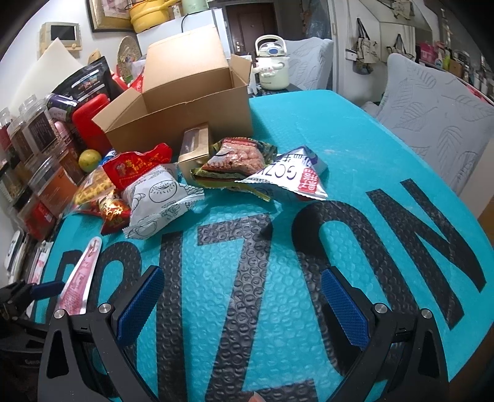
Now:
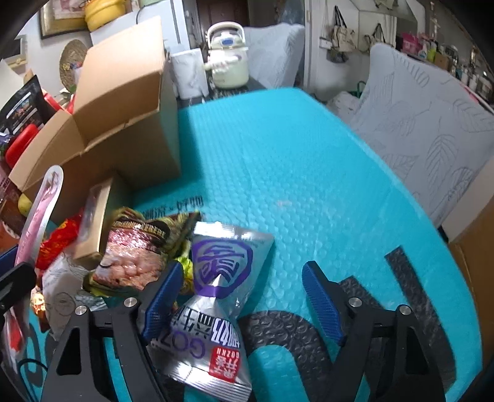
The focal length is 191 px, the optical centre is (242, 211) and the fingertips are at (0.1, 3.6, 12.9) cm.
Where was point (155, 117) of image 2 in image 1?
[240, 89]
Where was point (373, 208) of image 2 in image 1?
[390, 158]
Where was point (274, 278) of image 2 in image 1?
[329, 184]
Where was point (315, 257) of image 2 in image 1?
[354, 177]
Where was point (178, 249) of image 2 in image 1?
[269, 157]
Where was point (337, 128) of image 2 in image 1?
[363, 115]
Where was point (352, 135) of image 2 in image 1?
[373, 120]
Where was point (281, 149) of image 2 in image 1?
[324, 125]
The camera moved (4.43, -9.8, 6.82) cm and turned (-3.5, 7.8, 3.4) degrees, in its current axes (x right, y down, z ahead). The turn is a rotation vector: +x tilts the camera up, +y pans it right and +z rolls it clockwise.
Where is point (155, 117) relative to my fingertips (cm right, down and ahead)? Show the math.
Same point in image 1: (240, 89)
Lens distortion: too large to triangulate
Depth: about 15.0 cm
Right of the camera: about -8.2 cm
Down from the camera: about -8.8 cm
Offset = (right, down, depth) - fingertips = (-8.2, -8.8, 15.0) - (0.1, 3.6, 12.9) = (-8.3, -12.4, 2.1) cm
Between the fingers? no
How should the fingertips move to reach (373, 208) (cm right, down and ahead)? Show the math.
Same point in image 1: (390, 158)
Lens distortion: too large to triangulate
Depth: about 15.9 cm
Right of the camera: about 13.2 cm
Down from the camera: about -0.3 cm
Offset = (right, down, depth) - fingertips = (13.2, -0.3, 15.9) - (0.1, 3.6, 12.9) = (13.1, -3.9, 3.0) cm
Between the fingers? no
